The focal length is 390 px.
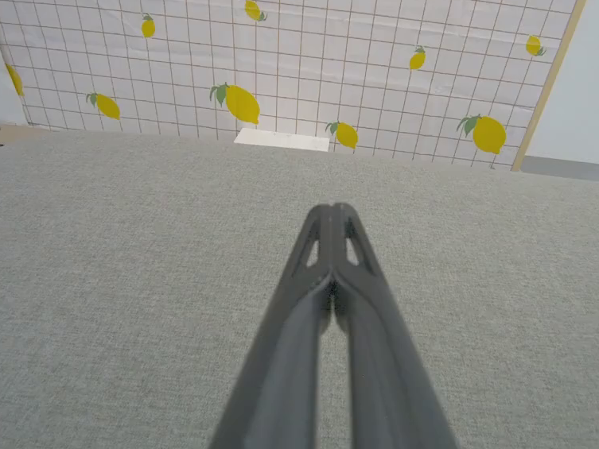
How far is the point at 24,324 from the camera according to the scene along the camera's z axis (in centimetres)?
22.5

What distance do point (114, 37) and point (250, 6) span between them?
12.57 inches

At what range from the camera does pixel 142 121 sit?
0.954 metres

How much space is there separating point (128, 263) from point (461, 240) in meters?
0.241

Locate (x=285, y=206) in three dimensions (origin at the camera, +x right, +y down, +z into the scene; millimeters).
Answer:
(-11, -16, 320)

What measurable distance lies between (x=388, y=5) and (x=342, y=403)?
763 millimetres

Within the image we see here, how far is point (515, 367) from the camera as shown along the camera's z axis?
214 mm

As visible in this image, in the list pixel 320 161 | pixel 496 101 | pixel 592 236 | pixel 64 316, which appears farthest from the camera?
pixel 496 101

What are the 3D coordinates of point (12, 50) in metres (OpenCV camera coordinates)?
(-0.669, -0.404, 0.876)

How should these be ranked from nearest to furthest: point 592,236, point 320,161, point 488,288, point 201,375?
point 201,375 < point 488,288 < point 592,236 < point 320,161

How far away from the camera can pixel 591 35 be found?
857 mm

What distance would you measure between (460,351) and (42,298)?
0.246m

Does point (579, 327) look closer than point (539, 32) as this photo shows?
Yes

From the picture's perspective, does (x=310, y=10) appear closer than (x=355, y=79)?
Yes

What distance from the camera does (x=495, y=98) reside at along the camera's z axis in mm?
811

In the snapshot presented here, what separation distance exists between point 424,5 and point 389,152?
1.061 ft

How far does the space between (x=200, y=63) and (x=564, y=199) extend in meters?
0.758

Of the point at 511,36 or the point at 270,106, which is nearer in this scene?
the point at 511,36

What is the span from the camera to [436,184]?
1.220 ft

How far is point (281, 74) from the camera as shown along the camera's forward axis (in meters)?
0.839

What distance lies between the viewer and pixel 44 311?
233 mm

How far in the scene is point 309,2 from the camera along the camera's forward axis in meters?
0.740

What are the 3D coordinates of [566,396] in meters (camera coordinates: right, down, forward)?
(0.141, 0.091, 0.202)
